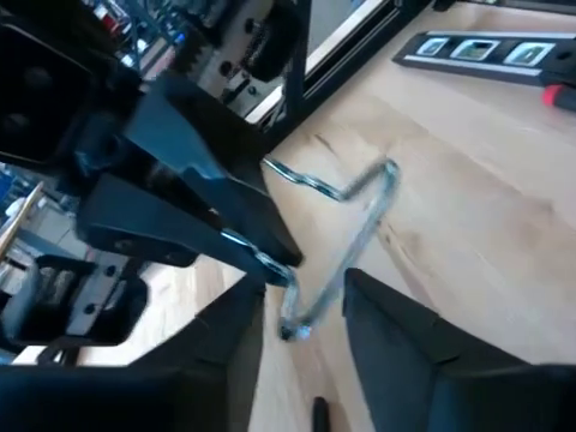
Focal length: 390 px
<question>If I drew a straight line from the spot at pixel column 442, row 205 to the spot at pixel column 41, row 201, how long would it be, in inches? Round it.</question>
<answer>168in.</answer>
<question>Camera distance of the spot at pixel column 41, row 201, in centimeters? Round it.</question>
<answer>372cm.</answer>
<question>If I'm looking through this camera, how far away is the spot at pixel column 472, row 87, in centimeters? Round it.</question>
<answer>35cm.</answer>
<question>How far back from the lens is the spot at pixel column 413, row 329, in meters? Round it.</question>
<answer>0.07m.</answer>
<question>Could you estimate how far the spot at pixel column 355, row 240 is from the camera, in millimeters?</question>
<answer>339mm.</answer>
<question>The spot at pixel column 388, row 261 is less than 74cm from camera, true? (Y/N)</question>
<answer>Y.</answer>
